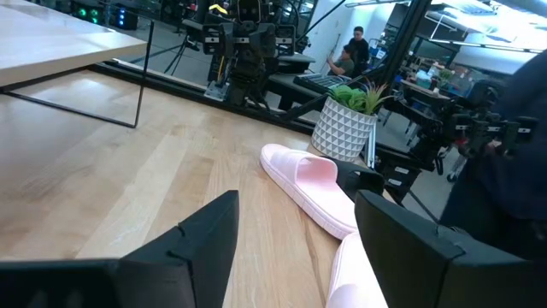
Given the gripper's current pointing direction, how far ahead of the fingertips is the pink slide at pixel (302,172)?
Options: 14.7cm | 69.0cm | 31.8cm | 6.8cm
31.8cm
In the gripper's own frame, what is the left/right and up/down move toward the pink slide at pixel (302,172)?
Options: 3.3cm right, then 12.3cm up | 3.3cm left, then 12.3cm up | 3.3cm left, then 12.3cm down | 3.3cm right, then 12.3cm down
3.3cm right, then 12.3cm down
